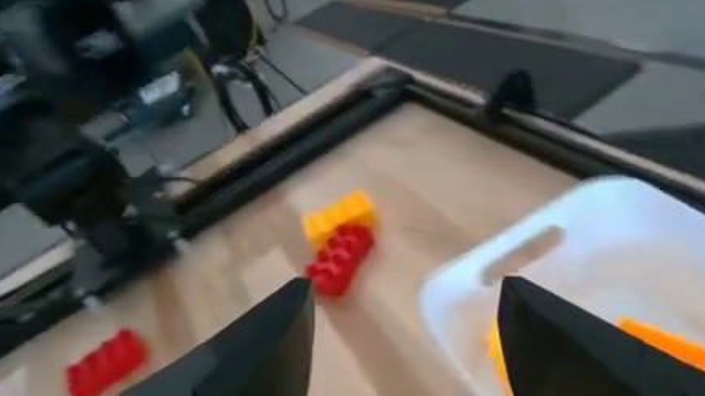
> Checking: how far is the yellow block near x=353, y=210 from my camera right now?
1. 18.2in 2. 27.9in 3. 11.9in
1
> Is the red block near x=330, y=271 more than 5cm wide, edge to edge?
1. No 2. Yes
1
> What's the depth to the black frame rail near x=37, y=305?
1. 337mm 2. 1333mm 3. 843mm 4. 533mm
4
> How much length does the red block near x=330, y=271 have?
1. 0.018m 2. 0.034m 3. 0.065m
3
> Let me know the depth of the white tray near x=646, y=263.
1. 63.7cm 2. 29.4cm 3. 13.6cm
2
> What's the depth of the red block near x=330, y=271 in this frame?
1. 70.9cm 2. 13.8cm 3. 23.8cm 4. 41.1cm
4
